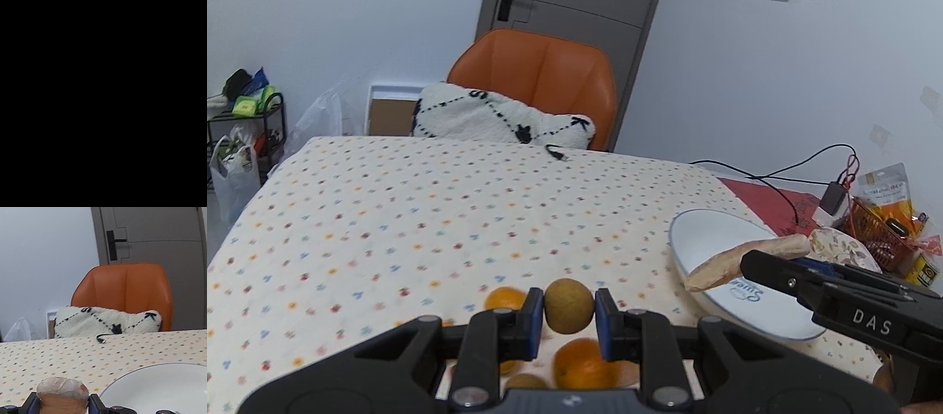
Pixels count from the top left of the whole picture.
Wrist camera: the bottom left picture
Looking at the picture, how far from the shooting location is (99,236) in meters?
1.62

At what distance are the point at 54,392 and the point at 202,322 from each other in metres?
1.84

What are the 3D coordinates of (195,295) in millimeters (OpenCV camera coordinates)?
(755, -143, 1679)

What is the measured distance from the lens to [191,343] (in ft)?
1.48

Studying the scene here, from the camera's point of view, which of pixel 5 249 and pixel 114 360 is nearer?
pixel 114 360

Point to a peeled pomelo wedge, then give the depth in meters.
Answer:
(61, 404), 0.115 meters

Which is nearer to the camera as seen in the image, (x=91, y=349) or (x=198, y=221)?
(x=91, y=349)

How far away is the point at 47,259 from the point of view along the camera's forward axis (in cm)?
170.4

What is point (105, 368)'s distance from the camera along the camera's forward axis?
383mm

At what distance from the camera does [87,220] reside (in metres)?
1.61

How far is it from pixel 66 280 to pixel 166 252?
821 mm

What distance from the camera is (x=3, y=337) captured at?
6.188 ft

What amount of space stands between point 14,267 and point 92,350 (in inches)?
60.11

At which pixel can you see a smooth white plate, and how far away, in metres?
(205,401), 0.246 metres

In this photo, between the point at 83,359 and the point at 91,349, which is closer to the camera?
the point at 83,359

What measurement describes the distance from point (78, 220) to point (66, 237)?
171mm

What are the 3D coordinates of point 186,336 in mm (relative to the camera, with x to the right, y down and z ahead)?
(198, 54, 493)

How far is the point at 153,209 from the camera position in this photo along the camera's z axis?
5.071 feet

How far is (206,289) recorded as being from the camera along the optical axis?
1648mm
